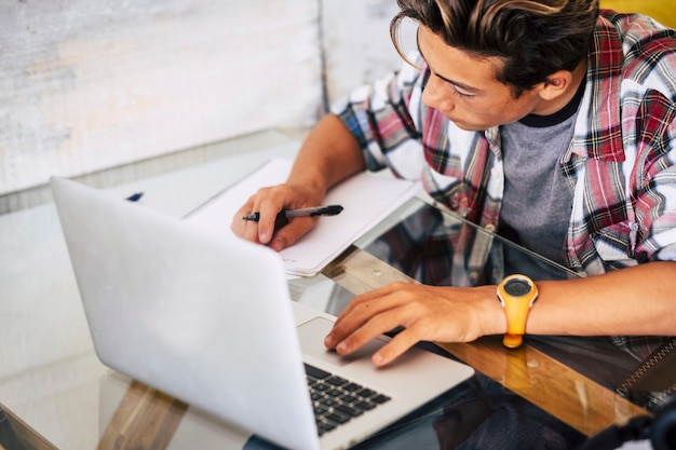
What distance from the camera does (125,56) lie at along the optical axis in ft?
5.81

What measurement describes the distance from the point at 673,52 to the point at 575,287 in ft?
1.30

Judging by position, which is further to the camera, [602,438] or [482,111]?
[482,111]

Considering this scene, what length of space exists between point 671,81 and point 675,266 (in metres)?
0.28

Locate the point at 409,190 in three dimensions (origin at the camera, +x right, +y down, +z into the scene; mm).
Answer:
(126, -61, 1543)

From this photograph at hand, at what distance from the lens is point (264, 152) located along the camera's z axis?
1855 mm

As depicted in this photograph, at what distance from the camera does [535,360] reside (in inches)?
43.2

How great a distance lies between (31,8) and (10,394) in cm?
78

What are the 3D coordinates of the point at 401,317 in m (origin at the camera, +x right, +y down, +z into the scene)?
(0.08, 0.12, 1.09)

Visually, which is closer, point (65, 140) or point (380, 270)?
point (380, 270)

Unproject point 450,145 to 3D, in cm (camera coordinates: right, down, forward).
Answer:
(20, -14, 156)

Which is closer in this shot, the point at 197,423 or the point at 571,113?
the point at 197,423

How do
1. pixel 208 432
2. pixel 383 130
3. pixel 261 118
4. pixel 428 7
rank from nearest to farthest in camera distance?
pixel 208 432
pixel 428 7
pixel 383 130
pixel 261 118

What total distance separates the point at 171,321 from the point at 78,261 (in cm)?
16

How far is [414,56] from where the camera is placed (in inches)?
62.1

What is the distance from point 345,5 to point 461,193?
75 centimetres

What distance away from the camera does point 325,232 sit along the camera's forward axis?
141 centimetres

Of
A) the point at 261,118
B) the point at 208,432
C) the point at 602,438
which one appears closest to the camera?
the point at 602,438

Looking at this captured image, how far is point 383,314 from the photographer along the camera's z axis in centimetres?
108

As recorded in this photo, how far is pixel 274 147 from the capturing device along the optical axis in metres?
1.88

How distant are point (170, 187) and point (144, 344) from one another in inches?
29.2

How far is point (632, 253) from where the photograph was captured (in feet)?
4.34

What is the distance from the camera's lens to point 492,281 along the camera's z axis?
1286 mm
